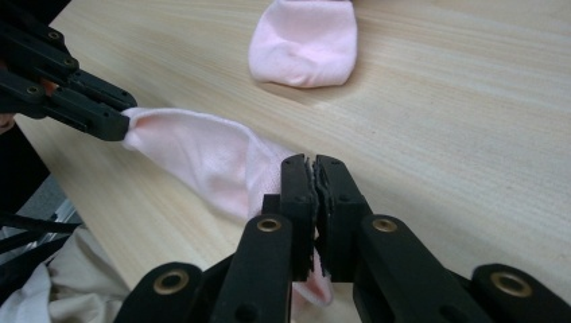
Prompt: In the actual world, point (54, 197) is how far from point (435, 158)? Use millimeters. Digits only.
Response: 1578

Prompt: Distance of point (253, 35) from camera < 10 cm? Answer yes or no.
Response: No.

